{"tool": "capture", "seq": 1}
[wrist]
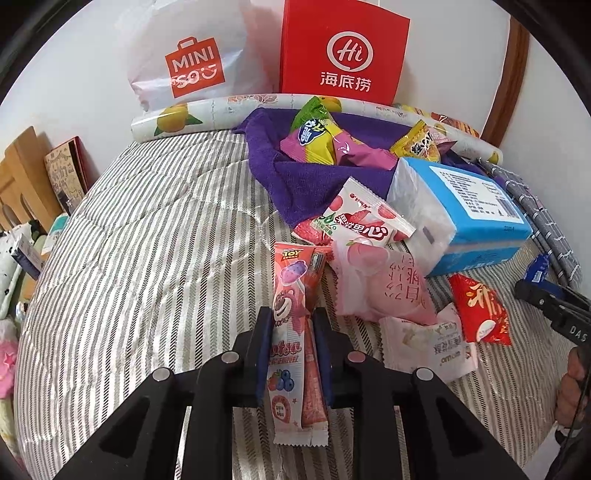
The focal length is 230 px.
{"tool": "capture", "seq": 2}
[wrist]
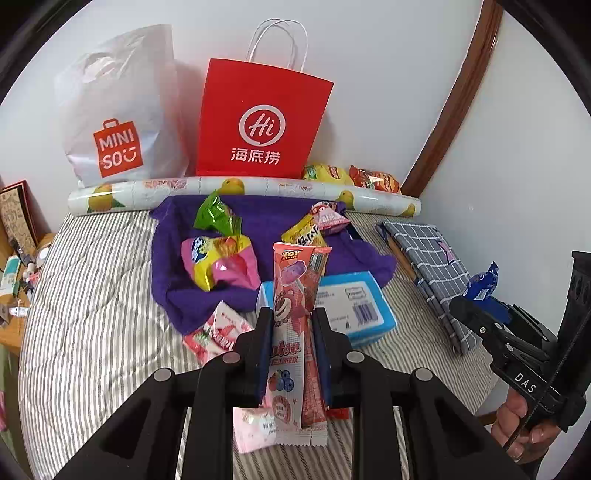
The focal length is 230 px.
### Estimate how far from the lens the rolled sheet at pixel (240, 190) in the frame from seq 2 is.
From the look of it, the rolled sheet at pixel (240, 190) in the frame from seq 2 is 38.5 cm from the camera.

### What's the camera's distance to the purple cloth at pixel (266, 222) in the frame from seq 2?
The purple cloth at pixel (266, 222) in the frame from seq 2 sits 40.7 cm from the camera.

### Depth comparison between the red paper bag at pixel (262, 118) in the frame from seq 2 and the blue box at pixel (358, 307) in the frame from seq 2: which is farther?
Of the red paper bag at pixel (262, 118) in the frame from seq 2 and the blue box at pixel (358, 307) in the frame from seq 2, the one sitting further away is the red paper bag.

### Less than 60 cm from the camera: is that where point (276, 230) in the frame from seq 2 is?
Yep.

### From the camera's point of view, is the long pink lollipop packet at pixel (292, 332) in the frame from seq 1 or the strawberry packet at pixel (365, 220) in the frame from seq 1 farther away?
Between the strawberry packet at pixel (365, 220) in the frame from seq 1 and the long pink lollipop packet at pixel (292, 332) in the frame from seq 1, the greater distance from the camera belongs to the strawberry packet.

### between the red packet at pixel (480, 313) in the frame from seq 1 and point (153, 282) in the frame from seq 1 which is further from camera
Of the red packet at pixel (480, 313) in the frame from seq 1 and point (153, 282) in the frame from seq 1, the more remote from the camera is point (153, 282) in the frame from seq 1.

